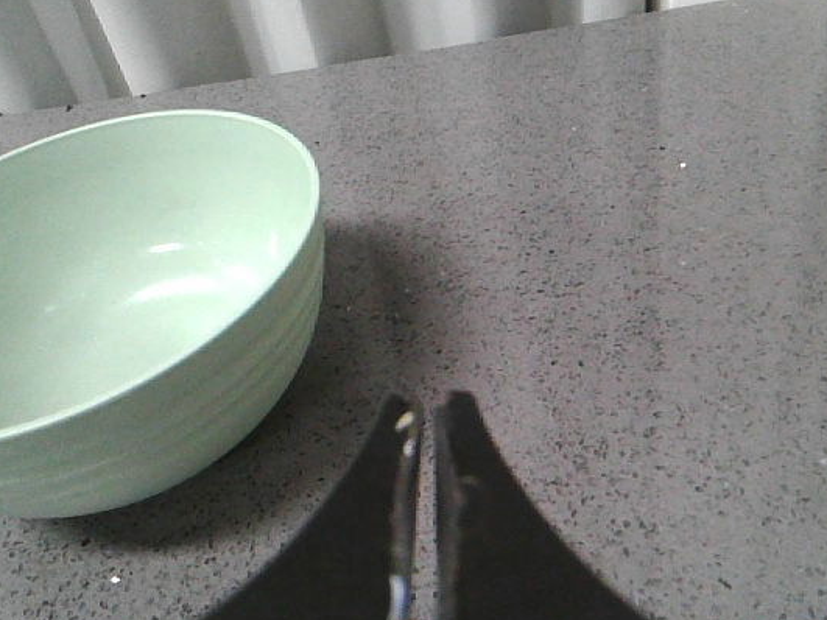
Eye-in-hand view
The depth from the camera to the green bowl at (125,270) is 385 mm.
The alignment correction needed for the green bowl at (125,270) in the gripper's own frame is 148 mm left and 80 mm down.
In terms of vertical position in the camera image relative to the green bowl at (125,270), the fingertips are further down.
